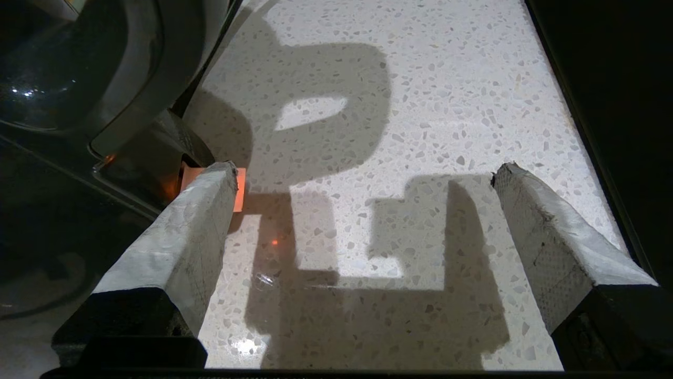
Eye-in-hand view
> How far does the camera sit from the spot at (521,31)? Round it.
About 7 in from the camera.
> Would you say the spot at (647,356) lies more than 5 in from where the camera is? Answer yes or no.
No
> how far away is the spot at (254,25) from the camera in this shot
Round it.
It's 8 in away.
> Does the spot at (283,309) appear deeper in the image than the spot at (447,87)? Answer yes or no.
No
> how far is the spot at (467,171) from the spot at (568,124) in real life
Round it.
Estimated: 2 in.
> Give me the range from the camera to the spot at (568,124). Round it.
About 6 in.
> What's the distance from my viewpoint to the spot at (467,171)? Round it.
It's about 6 in away.
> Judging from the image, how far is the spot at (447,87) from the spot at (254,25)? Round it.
Roughly 5 in in a straight line.
